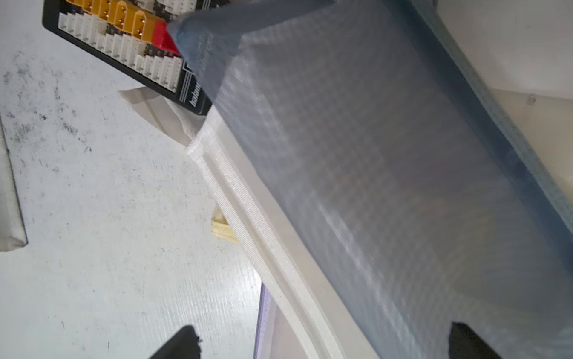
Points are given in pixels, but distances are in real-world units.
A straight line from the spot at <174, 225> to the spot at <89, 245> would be 10 centimeters long.
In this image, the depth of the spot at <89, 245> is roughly 29 centimeters.
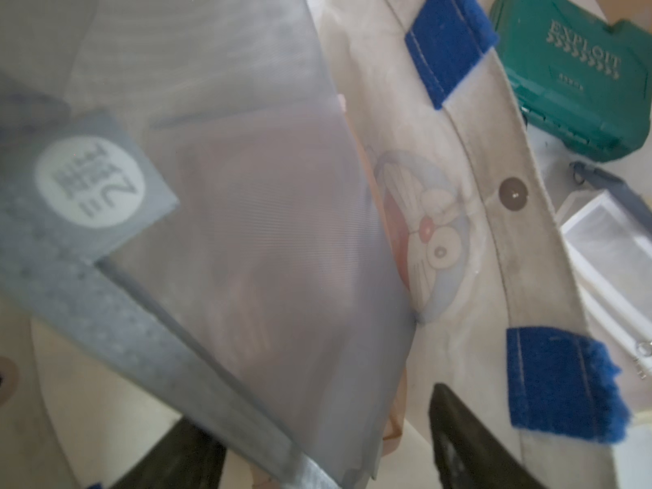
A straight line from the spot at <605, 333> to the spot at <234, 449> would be 50 centimeters long.
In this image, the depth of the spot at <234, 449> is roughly 8 centimeters.
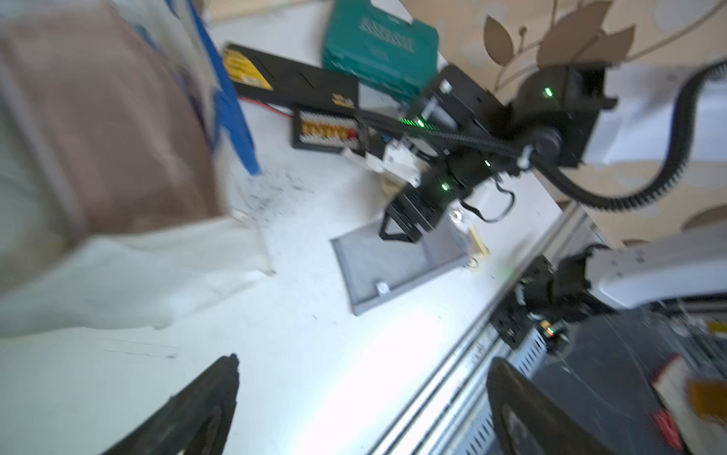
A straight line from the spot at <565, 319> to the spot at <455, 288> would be 17 centimeters long.
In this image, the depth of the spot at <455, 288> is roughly 46 centimeters.
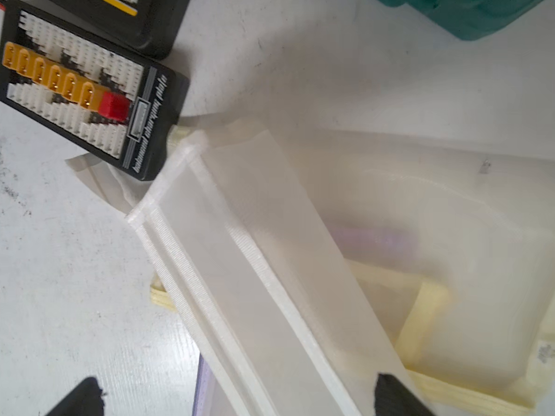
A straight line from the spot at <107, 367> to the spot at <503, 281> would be 28 centimeters long.
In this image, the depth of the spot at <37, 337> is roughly 25 centimeters.
